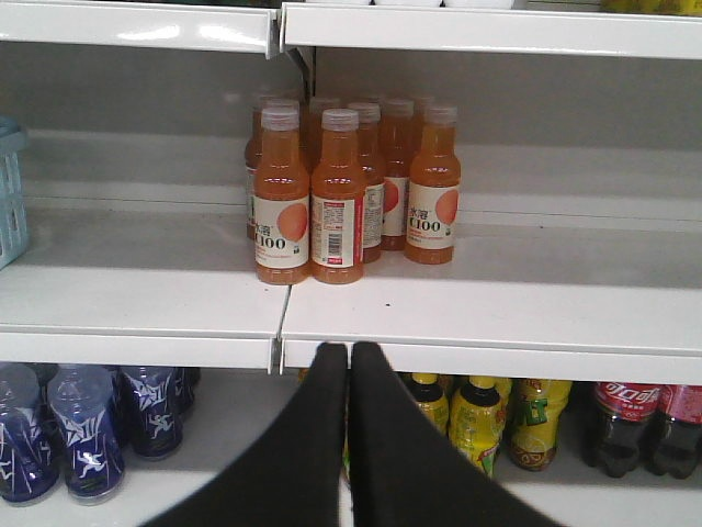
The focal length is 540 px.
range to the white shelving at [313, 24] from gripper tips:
35.7 cm
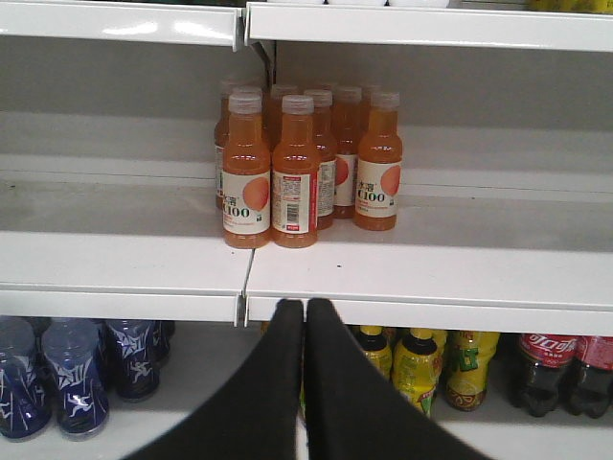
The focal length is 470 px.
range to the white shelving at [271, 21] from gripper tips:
35.7 cm
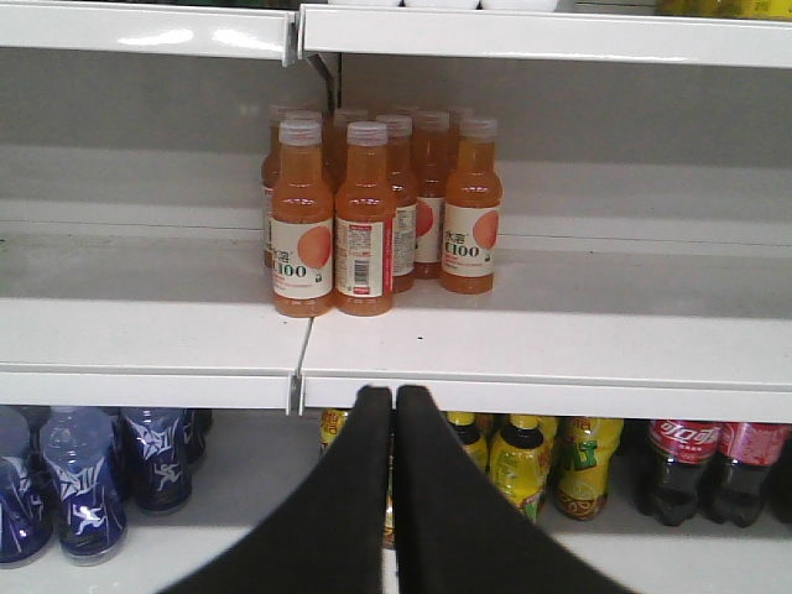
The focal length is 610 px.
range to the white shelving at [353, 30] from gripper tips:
36.8 cm
